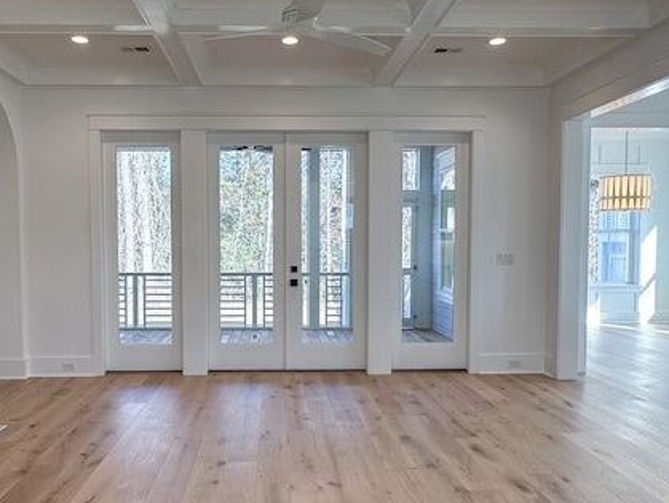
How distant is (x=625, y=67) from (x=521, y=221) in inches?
65.2

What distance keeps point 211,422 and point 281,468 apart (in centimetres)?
100

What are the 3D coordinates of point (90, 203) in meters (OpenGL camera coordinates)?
(-2.37, 0.46, -5.33)

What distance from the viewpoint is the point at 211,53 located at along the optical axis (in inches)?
196

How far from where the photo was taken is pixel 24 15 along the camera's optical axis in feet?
12.5

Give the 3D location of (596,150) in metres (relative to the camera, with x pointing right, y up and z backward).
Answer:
(4.17, 1.60, -9.66)

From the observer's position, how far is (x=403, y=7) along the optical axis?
4117 millimetres

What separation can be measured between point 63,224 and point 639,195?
739 centimetres

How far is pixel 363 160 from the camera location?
18.9 feet

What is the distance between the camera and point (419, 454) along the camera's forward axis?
3514mm

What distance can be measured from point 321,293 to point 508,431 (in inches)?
93.7

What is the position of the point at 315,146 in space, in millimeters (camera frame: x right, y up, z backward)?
(-207, 1050, -5743)

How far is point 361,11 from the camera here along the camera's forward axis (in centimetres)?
412

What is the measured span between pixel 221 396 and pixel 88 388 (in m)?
1.25

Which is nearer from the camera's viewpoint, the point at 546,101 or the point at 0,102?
the point at 0,102

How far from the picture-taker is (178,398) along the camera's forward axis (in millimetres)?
4650

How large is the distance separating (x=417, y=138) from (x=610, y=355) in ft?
11.4

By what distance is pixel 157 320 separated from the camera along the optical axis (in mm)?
5596

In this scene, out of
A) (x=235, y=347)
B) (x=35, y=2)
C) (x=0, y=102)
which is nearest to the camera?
(x=35, y=2)

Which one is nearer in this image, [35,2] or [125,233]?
[35,2]

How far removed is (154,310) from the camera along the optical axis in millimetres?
5585

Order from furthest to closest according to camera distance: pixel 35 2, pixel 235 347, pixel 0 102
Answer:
pixel 235 347 → pixel 0 102 → pixel 35 2
